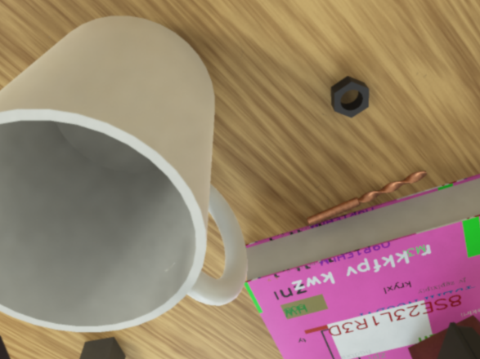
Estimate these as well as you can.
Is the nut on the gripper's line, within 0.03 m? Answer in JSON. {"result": false}
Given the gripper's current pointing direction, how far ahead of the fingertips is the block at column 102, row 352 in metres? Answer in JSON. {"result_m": 0.125}
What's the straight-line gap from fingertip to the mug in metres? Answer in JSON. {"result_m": 0.126}
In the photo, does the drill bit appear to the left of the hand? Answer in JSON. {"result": false}
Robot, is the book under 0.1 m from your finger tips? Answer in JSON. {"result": false}
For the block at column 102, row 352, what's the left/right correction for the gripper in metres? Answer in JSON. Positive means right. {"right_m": -0.081}
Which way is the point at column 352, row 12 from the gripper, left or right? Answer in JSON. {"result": "right"}
